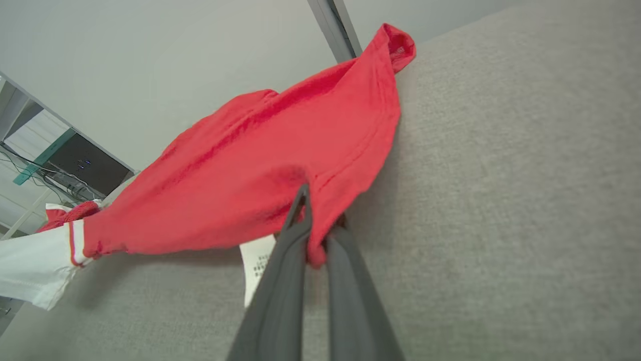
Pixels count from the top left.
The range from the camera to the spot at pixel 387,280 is 5 in.
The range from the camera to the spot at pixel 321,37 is 21 in.
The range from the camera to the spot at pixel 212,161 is 10 in.
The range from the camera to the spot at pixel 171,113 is 30 in.
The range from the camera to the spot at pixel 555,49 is 7 in.
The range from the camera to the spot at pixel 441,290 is 4 in.
